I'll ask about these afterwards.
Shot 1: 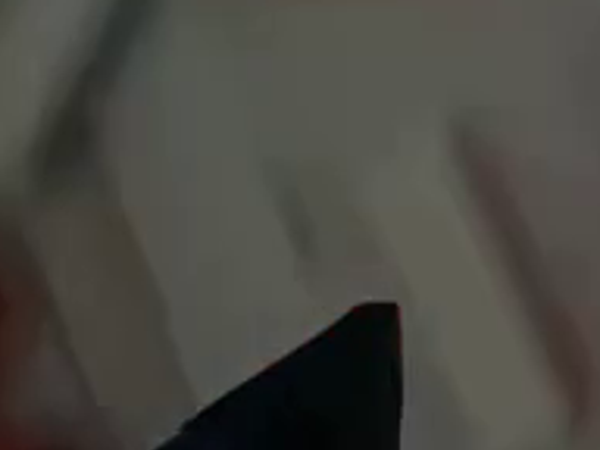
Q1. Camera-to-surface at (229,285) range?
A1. approx. 0.276 meters

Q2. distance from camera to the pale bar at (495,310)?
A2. approx. 0.241 meters

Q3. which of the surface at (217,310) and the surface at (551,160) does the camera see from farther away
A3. the surface at (217,310)

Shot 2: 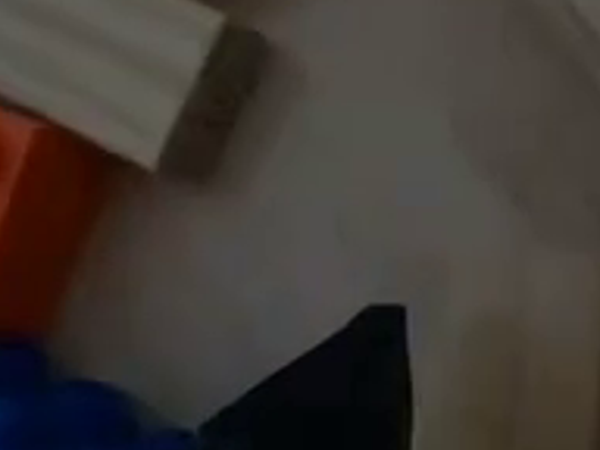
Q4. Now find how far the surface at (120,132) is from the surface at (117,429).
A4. approx. 0.042 meters

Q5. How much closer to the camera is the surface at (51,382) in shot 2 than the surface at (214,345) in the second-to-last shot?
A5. 0.122 meters

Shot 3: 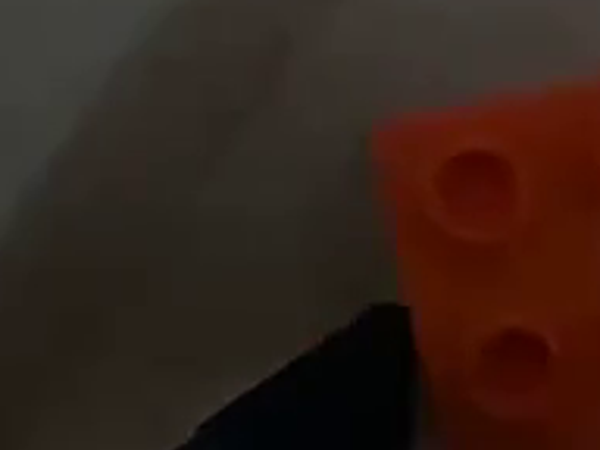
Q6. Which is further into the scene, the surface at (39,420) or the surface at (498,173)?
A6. the surface at (39,420)

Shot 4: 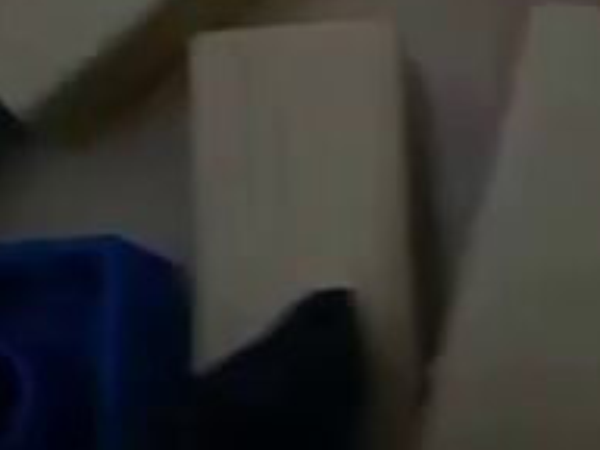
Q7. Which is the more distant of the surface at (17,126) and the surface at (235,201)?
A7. the surface at (17,126)

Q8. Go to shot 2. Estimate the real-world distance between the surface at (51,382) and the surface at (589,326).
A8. approx. 0.078 meters

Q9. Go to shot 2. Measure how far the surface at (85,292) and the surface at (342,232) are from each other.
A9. approx. 0.042 meters

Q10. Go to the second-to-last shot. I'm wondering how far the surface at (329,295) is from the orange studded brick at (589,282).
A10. approx. 0.035 meters

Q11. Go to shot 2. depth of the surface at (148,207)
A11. approx. 0.164 meters

